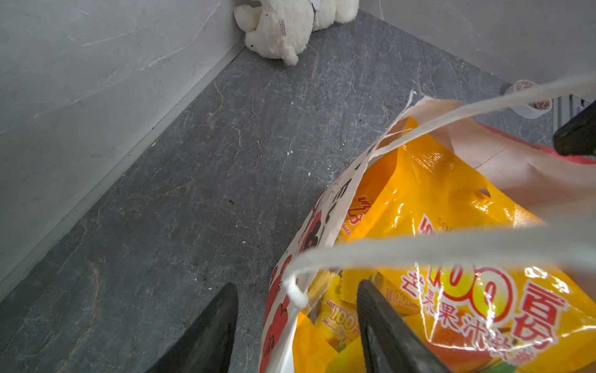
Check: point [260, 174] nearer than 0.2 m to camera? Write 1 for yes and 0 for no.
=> 0
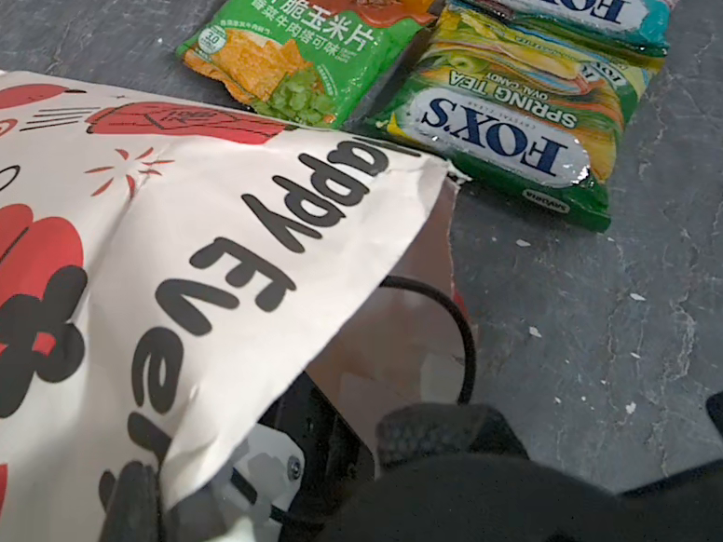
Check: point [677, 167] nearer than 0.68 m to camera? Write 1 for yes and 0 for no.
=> 1
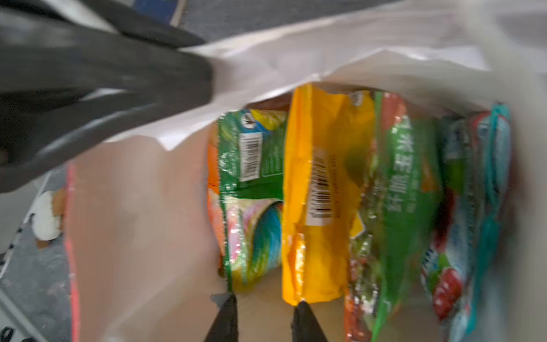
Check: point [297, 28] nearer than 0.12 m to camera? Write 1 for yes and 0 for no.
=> 1
